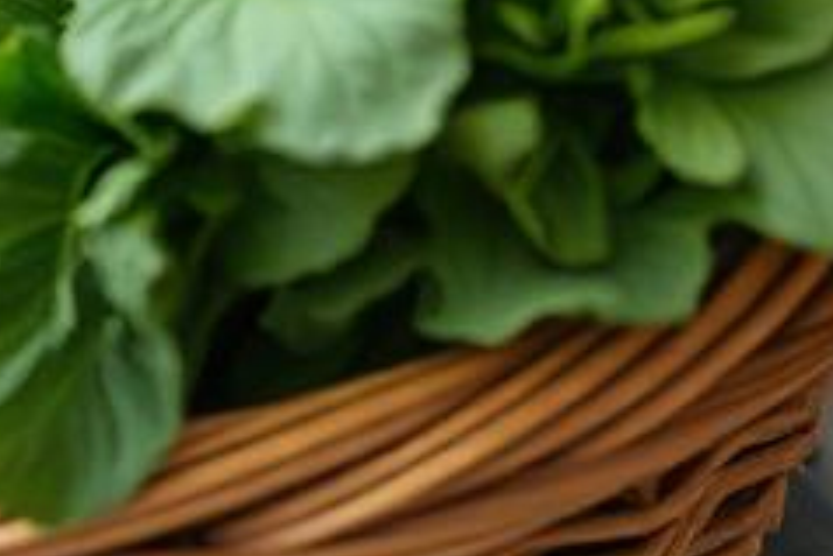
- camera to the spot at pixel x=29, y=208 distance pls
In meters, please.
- 0.981 m
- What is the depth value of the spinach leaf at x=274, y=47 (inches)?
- 37.6 in
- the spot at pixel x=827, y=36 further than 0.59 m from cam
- yes
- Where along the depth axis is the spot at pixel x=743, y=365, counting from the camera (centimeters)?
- 99.0 cm
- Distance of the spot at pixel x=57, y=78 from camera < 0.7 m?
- no
